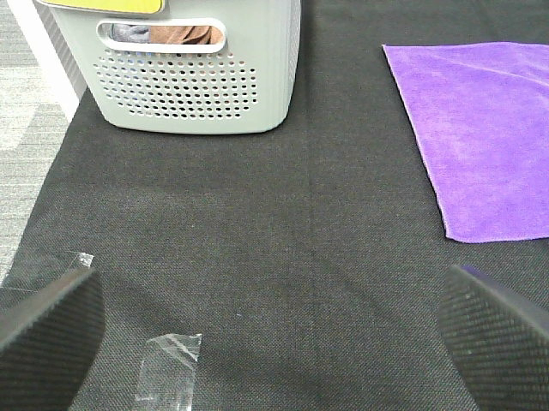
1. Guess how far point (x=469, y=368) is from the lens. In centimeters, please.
It's 10.8 cm away.
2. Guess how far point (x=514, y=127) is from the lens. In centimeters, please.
It's 50.6 cm away.
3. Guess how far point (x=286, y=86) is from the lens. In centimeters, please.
It's 47.3 cm away.
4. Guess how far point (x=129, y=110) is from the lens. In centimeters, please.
It's 48.2 cm away.
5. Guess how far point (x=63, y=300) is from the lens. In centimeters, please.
It's 9.8 cm away.
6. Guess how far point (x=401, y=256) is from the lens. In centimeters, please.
It's 40.1 cm away.
